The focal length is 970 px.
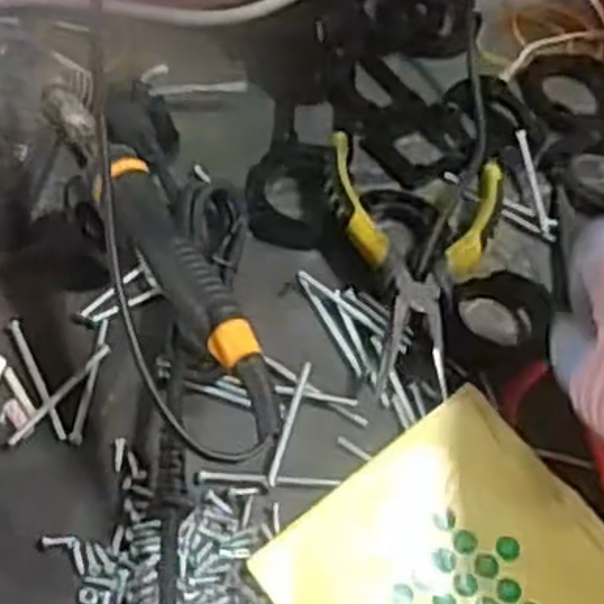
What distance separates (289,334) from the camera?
18.09 inches

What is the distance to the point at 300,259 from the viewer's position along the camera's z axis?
48.3cm

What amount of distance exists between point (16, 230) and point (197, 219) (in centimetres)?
8.8

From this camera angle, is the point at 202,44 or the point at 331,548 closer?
the point at 331,548

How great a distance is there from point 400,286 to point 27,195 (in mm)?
186

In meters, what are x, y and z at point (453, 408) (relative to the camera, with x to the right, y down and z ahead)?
(0.064, 0.045, 0.426)

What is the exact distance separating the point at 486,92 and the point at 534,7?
0.377 ft

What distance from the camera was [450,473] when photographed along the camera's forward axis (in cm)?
41.5

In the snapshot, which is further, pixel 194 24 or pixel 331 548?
pixel 194 24

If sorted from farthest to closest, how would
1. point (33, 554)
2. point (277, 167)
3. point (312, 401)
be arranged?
point (277, 167), point (312, 401), point (33, 554)

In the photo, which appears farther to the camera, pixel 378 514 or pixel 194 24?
pixel 194 24

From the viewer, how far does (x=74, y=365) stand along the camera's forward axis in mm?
423

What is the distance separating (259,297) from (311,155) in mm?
96

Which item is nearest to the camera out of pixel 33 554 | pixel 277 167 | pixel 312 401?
pixel 33 554

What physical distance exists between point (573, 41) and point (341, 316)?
0.264m

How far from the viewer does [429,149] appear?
543 millimetres

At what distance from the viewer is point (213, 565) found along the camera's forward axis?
386 millimetres

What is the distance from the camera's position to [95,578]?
375 mm

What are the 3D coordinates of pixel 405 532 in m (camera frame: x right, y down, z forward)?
(0.041, 0.093, 0.400)

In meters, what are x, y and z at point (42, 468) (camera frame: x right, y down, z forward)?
(-0.109, 0.070, 0.397)

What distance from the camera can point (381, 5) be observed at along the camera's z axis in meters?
0.600

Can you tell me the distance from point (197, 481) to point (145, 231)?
11.1cm

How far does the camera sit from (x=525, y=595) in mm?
398
